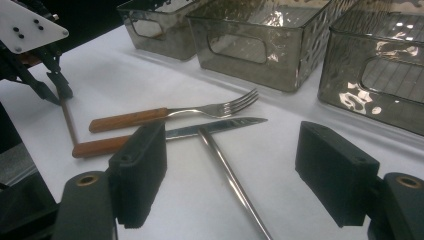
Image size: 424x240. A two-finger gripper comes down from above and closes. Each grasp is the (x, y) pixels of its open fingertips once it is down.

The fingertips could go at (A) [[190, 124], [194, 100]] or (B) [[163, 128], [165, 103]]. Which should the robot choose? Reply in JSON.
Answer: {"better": "B", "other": "slips"}

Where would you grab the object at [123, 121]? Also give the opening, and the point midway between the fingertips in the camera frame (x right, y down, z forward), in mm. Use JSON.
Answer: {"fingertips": [[130, 136], [137, 106]], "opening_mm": 53, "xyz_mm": [-93, 1, 262]}

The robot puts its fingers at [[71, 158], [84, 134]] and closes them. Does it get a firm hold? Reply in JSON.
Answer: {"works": false, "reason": "slips"}

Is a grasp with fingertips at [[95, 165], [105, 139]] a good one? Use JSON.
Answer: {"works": true}

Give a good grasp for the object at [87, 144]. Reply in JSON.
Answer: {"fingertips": [[65, 158], [140, 143]]}

